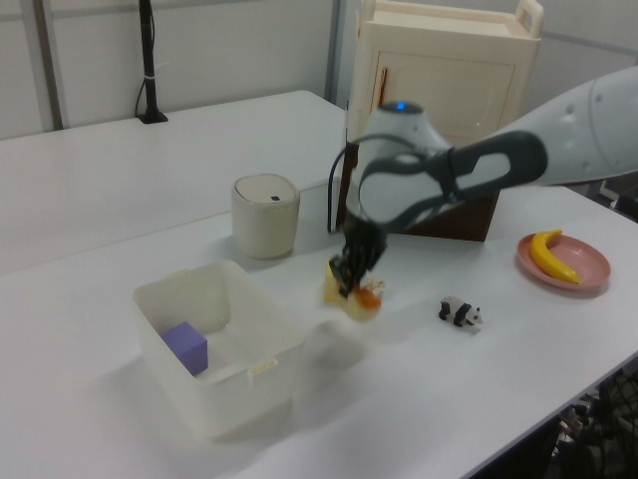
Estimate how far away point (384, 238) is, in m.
0.975
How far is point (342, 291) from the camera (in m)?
1.051
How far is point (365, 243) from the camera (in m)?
0.968
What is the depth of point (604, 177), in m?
0.672
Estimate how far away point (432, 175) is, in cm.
73.5
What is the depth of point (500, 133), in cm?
69.2
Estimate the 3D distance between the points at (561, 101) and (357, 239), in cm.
39.2
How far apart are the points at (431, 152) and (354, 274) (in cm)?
27.7
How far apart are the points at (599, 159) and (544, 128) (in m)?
0.065
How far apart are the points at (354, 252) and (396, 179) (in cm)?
24.4
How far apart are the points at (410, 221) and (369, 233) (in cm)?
18.1
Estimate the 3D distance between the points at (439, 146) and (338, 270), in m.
0.264
